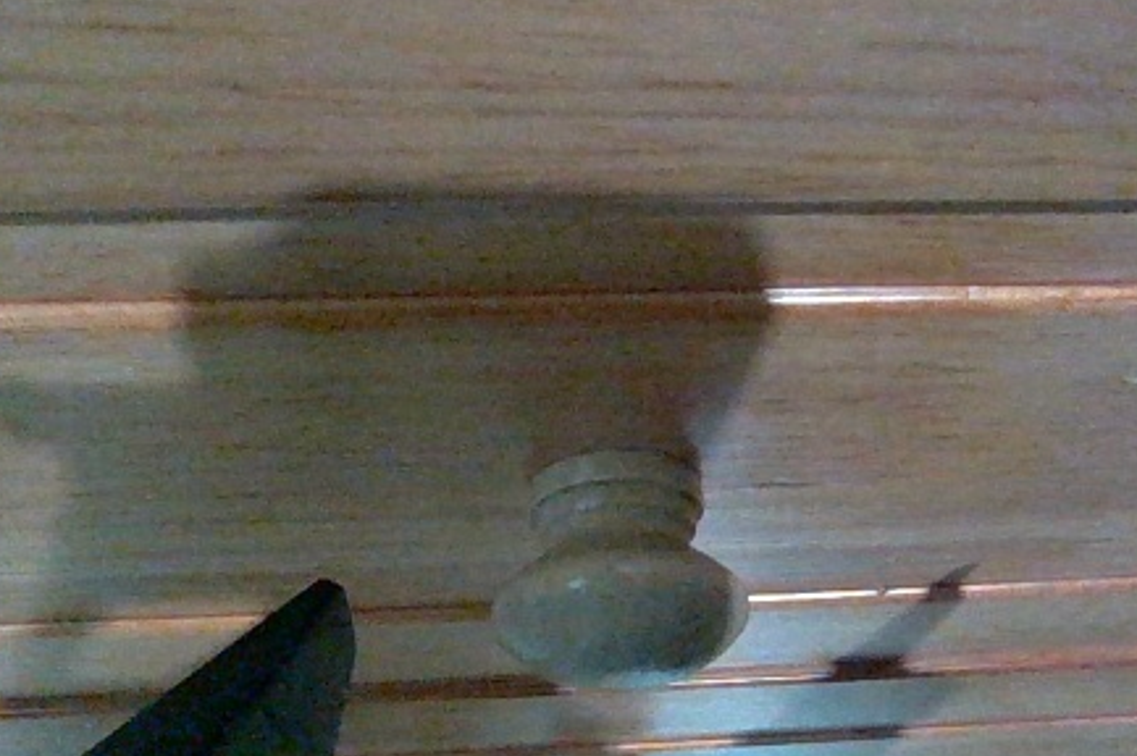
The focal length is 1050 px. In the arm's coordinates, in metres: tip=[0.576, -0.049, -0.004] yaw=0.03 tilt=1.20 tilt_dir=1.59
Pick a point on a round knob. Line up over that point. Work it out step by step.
Round knob: at (618, 599)
Spot straight below the gripper: (765, 629)
Error right in the image ≈ -0.015 m
Error up in the image ≈ -0.005 m, ignoring height (the point only appears above the landing spot because of the viewpoint)
Image right, in the arm's axes = (cos(yaw), sin(yaw)) = (cos(0.03), sin(0.03)) = (1.000, 0.030)
Image up, in the arm's axes = (-sin(yaw), cos(yaw)) = (-0.030, 1.000)
Move = error right × image right + error up × image up = -0.015 × (1.000, 0.030) + (-0.005) × (-0.030, 1.000) = (-0.015, -0.005) m
Goal = tip + move = (0.576, -0.049) + (-0.015, -0.005) = (0.561, -0.054) m
Length of the move = √((-0.015)² + (-0.005)²) = 0.016 m
Lined up before the move (within 0.02 m)? 0.016 < 0.02, so yes
